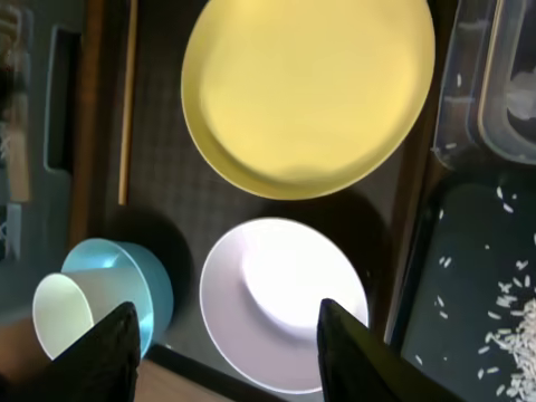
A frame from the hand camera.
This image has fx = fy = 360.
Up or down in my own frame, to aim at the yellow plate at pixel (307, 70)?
up
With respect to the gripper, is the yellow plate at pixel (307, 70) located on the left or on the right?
right
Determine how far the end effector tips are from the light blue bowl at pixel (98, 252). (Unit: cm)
26.9
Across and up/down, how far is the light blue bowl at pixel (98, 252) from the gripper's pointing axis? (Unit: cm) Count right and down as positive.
[-11.6, 11.5]
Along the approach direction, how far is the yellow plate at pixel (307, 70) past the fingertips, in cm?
21.6
